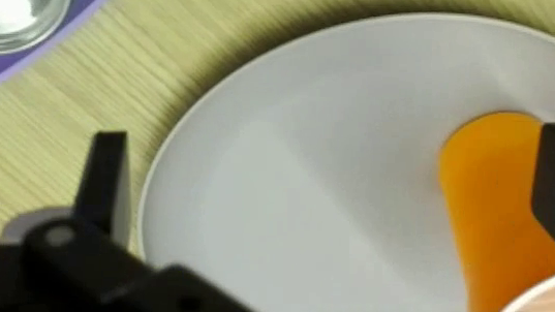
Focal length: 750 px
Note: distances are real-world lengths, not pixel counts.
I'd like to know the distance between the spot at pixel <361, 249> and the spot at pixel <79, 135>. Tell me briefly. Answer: Close to 16.6 centimeters.
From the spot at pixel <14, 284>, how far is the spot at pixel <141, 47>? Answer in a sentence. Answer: The distance is about 25.0 centimeters.
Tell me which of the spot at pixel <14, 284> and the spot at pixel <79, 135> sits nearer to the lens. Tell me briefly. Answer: The spot at pixel <14, 284>, I think.
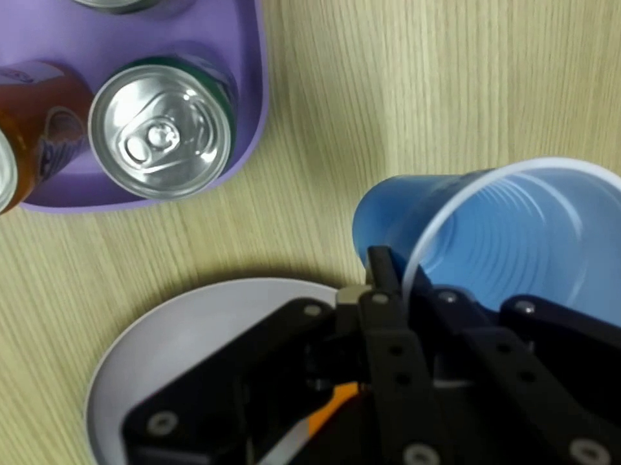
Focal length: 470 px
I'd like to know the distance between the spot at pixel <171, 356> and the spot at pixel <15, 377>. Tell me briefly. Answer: Close to 11.5 centimeters.
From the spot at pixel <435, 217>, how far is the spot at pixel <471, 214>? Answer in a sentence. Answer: The distance is about 10.5 centimeters.
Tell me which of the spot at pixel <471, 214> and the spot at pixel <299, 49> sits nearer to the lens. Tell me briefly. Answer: The spot at pixel <471, 214>, I think.
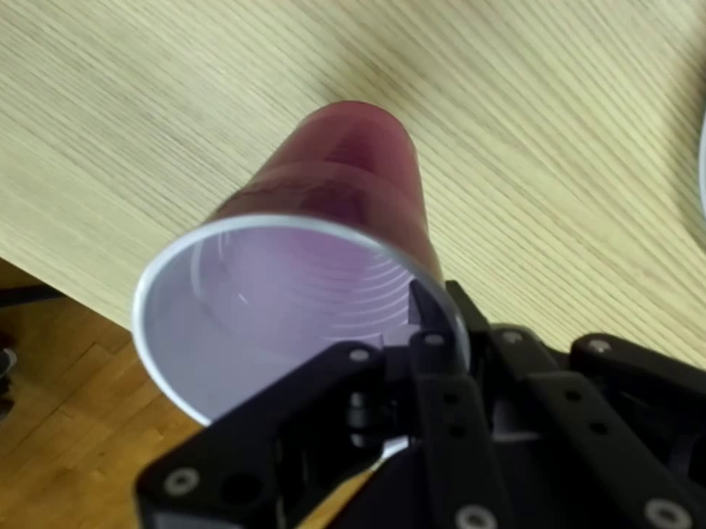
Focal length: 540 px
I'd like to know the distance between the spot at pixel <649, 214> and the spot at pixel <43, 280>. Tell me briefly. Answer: Close to 37.3 centimeters.
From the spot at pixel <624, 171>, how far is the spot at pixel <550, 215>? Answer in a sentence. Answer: The distance is about 4.2 centimeters.
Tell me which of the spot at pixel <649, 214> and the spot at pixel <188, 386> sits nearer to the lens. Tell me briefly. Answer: The spot at pixel <188, 386>, I think.
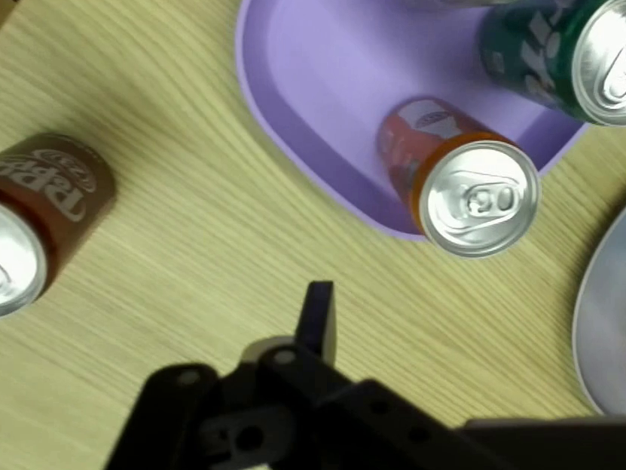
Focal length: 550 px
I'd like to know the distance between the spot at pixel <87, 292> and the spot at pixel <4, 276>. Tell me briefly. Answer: Close to 12.0 centimeters.
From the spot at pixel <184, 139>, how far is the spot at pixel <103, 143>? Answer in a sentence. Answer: The distance is about 4.3 centimeters.
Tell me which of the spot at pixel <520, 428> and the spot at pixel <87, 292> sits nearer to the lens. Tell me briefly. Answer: The spot at pixel <520, 428>, I think.
